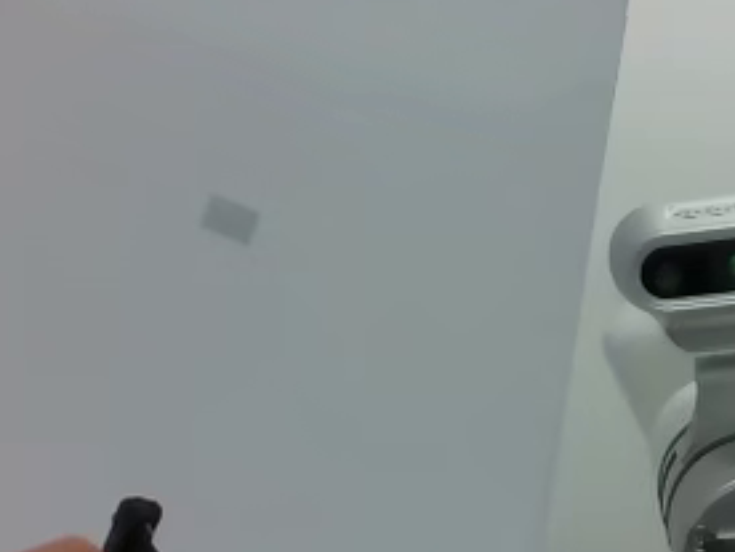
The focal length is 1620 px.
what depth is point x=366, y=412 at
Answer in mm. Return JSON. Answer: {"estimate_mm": 913}
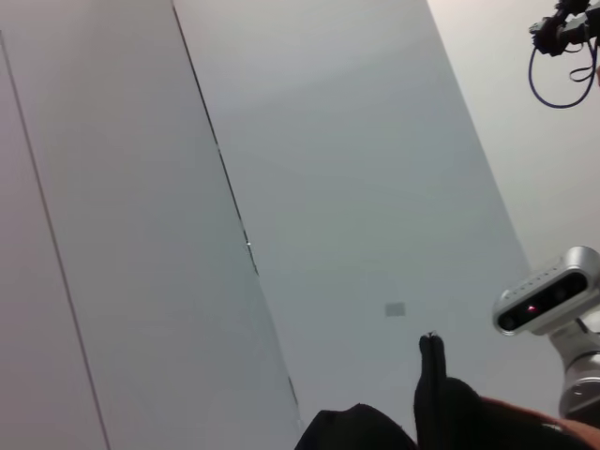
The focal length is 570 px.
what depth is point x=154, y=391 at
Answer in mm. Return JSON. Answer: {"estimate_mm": 634}
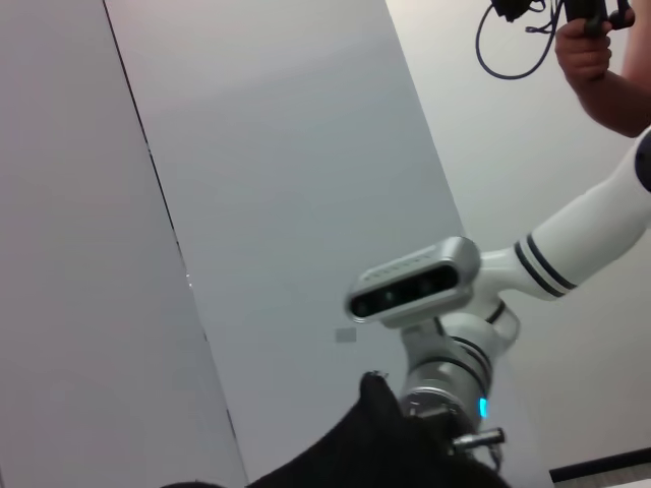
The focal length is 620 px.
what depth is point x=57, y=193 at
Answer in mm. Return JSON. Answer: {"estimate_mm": 711}
